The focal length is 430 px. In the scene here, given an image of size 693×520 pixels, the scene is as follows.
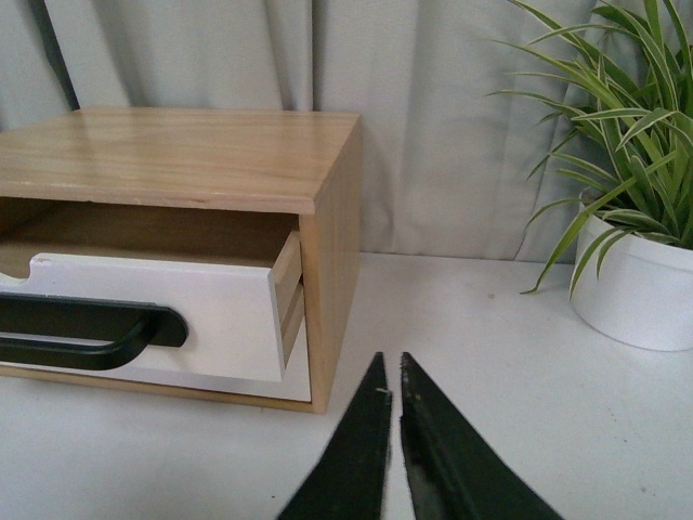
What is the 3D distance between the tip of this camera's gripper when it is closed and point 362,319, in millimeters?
412

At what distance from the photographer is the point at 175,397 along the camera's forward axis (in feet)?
1.332

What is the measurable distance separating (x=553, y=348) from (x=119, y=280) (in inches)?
16.88

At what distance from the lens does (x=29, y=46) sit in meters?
0.508

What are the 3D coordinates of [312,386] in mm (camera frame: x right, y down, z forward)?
(-30, 103, 368)

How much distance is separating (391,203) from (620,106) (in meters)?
0.278

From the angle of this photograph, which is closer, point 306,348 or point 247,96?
point 306,348

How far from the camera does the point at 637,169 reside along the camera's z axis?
40.4 centimetres

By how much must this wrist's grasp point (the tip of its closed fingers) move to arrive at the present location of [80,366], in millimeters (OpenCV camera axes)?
(-150, 32, 128)

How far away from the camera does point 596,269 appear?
0.459m

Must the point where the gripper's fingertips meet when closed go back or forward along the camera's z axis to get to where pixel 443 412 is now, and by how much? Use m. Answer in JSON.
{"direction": "back", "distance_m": 0.023}

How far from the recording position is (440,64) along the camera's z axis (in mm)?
485

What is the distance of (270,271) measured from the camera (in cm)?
22.7

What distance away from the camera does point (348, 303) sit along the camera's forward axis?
0.489 metres

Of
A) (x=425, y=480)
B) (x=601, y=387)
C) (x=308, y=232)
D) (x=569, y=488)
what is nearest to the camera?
(x=425, y=480)

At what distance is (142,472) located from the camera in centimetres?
34.4

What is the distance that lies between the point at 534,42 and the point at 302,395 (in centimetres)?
41.4

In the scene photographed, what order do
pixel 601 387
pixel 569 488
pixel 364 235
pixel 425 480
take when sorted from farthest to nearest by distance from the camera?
pixel 364 235, pixel 601 387, pixel 569 488, pixel 425 480

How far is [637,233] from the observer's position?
0.411m

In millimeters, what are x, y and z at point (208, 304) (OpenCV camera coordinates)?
(-77, 22, 240)

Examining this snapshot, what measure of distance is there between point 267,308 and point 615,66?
1.458ft

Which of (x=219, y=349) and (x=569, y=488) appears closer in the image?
(x=219, y=349)

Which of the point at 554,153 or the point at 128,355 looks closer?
the point at 128,355

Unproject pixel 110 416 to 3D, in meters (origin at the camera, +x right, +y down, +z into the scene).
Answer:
(-0.215, 0.138, 0.389)

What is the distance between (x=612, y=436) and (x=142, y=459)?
0.402 m

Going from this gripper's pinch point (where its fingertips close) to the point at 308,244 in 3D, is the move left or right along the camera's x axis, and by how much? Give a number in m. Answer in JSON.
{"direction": "left", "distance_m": 0.034}

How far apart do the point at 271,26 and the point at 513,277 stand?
1.408 feet
